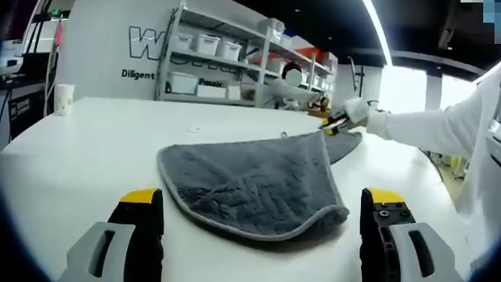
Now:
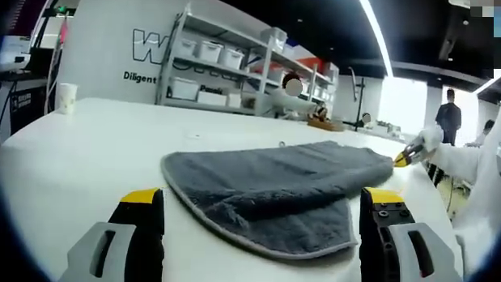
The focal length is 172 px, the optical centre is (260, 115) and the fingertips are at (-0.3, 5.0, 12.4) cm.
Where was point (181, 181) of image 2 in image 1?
[176, 174]
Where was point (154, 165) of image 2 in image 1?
[150, 160]
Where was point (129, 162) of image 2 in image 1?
[126, 158]
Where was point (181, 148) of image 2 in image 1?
[179, 141]
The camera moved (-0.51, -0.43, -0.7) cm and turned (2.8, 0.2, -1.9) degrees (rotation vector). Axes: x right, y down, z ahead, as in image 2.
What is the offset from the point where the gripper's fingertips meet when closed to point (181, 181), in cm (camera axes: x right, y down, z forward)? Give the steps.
In image 1: (176, 174)
Lens distortion: too large to triangulate
Depth ≈ 18.4 cm
Right of the camera ≈ -9.7 cm
Down from the camera ≈ 8.1 cm
From the fingertips = (right, down, depth) - fingertips = (-9.7, 8.1, 18.4) - (-0.3, 5.0, 12.4) = (-9.4, 3.1, 6.0) cm
If I closed now, would that point be between the fingertips? no
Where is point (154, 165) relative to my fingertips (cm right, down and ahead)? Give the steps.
In image 1: (150, 160)
Lens distortion: too large to triangulate
Depth ≈ 21.1 cm
Right of the camera ≈ -15.7 cm
Down from the camera ≈ 7.3 cm
From the fingertips = (right, down, depth) - fingertips = (-15.7, 7.3, 21.1) - (-0.3, 5.0, 12.4) = (-15.4, 2.3, 8.7) cm
If I closed now, would that point be between the fingertips? no
